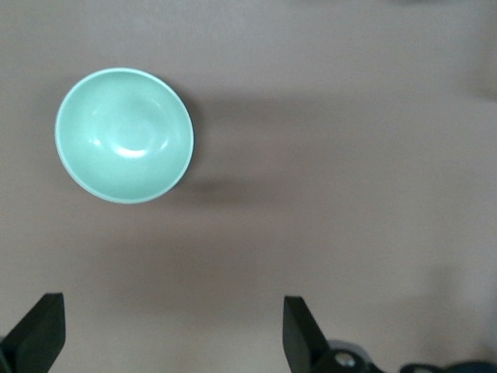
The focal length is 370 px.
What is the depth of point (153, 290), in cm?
47.9
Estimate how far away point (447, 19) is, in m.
0.376
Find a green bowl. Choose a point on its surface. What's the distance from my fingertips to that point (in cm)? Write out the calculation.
Where the fingertips would meet: pixel (177, 304), depth ≈ 16.4 cm
Green bowl: pixel (123, 123), depth ≈ 40.5 cm
Forward = object depth − fingertip depth = 40.5 − 16.4 = 24.1 cm
Right of the fingertips ≈ -7.4 cm
Down from the fingertips ≈ -10.8 cm
Straight-line distance = √(forward² + right² + down²) = √(24.1² + (-7.4)² + (-10.8)²) = 27.4 cm
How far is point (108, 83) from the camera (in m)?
0.370
